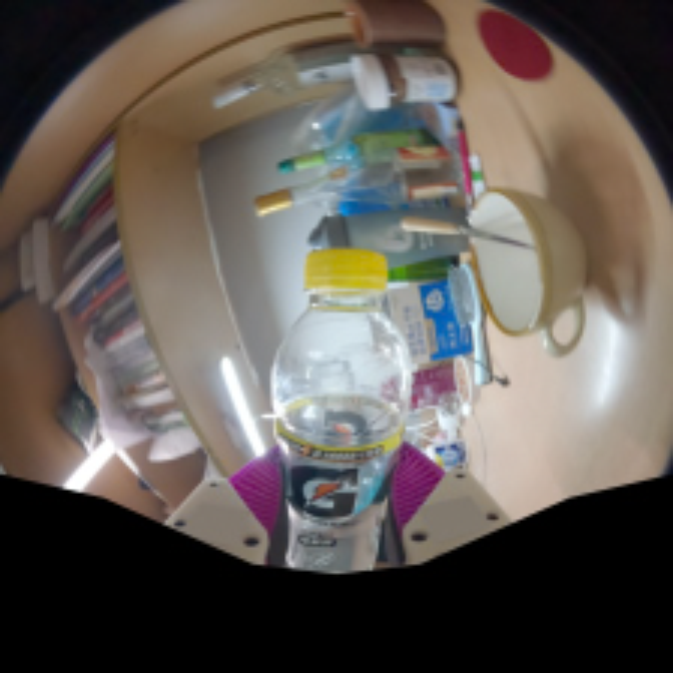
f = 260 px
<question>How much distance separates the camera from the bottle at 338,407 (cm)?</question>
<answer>approx. 9.3 cm</answer>
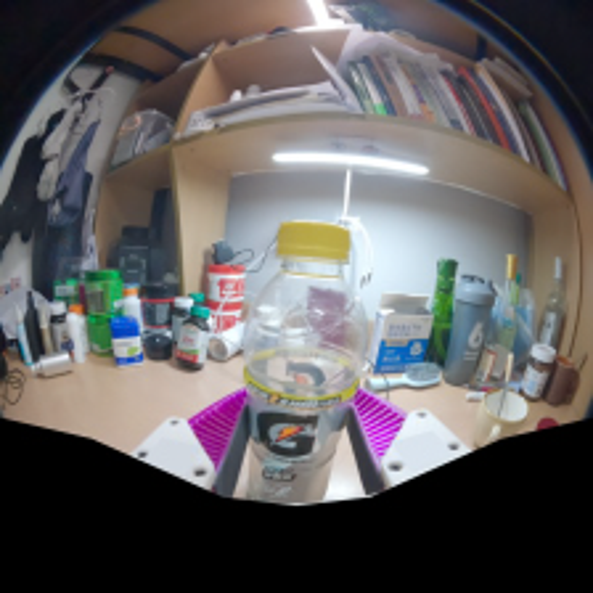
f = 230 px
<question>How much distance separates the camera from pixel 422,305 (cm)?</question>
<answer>approx. 45.0 cm</answer>
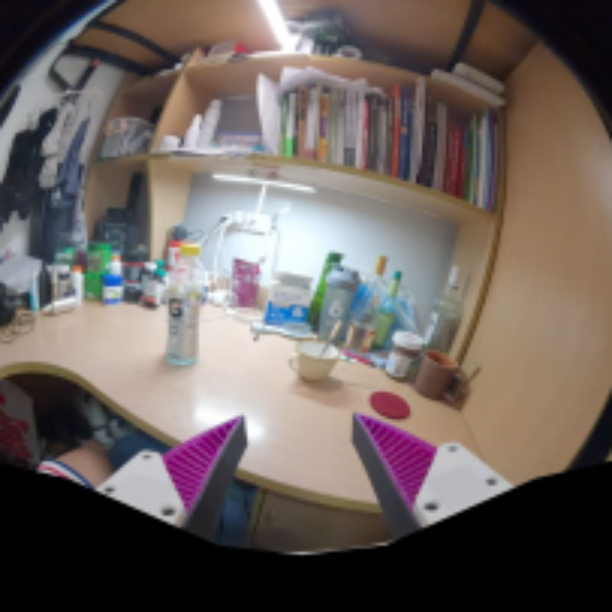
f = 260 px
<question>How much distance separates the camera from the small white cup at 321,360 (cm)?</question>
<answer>approx. 51.5 cm</answer>
